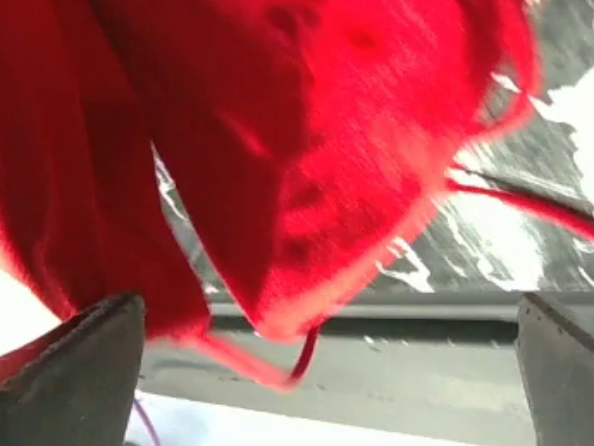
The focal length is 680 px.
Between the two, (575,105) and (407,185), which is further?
(575,105)

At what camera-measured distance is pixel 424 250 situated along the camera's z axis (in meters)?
0.26

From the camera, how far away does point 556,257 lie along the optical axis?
0.762 feet

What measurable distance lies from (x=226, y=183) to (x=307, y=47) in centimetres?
4.0

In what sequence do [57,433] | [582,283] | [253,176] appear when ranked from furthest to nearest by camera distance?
[582,283], [253,176], [57,433]

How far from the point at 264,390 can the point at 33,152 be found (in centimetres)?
37.4

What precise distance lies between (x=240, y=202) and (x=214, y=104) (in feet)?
0.08

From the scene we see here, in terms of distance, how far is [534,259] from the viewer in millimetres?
238

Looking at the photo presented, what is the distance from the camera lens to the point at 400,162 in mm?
144

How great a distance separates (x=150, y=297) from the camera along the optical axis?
15.7 centimetres

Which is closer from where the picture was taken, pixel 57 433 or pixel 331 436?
pixel 57 433

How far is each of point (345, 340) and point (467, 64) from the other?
0.840 ft

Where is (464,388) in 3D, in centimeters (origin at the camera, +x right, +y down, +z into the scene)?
(8.7, 8.6, 34.9)

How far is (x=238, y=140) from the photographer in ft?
0.53

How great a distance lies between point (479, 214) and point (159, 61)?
0.12m

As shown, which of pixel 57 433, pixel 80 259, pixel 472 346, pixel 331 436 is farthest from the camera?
pixel 331 436

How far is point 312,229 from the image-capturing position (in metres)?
0.16

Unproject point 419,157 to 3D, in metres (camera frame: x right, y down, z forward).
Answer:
(0.026, -0.014, 0.140)

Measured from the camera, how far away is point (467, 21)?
0.12 meters

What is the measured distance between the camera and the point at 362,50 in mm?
138

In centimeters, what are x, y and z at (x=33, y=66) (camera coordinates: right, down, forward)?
(-5.5, -3.3, 14.4)

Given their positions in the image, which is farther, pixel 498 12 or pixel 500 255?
pixel 500 255

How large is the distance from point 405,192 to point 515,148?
0.07 meters
